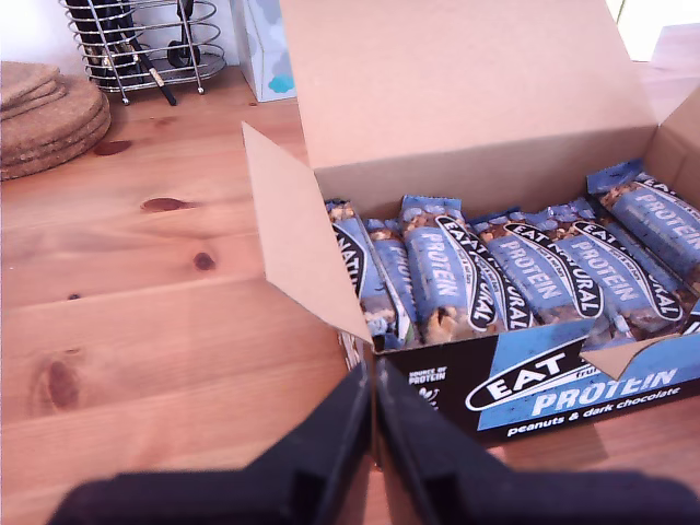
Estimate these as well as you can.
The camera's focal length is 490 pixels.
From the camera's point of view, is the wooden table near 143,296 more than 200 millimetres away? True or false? True
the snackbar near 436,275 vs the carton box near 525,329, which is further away The snackbar
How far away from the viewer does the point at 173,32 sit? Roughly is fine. 585 millimetres
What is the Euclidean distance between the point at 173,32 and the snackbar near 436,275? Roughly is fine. 502 millimetres
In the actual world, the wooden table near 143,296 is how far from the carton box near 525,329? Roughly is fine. 255 millimetres
